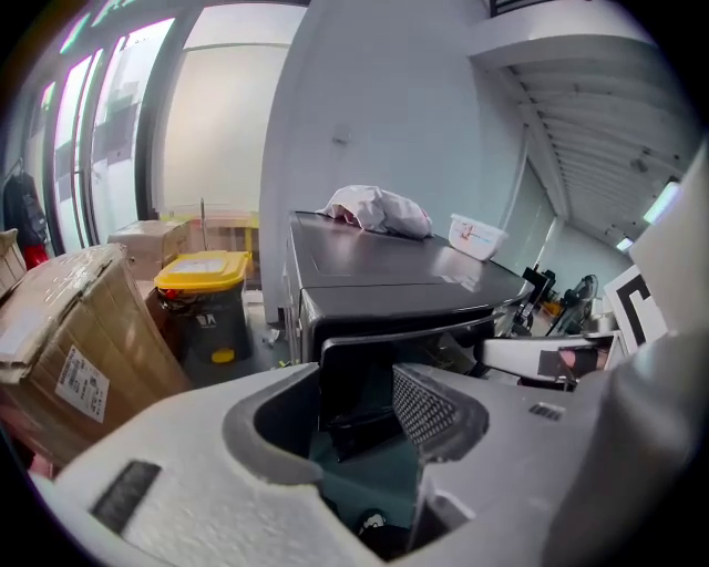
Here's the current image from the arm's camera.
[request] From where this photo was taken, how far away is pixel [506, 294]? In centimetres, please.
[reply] 19.8 cm
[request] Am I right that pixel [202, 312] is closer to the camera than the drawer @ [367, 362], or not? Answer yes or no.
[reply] no
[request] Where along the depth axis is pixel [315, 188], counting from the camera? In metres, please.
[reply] 0.810 m
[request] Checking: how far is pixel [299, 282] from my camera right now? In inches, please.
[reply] 5.1 in
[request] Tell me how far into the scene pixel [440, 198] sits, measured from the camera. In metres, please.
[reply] 1.088 m
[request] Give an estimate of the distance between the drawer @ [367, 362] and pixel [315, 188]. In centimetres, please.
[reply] 91.8 cm
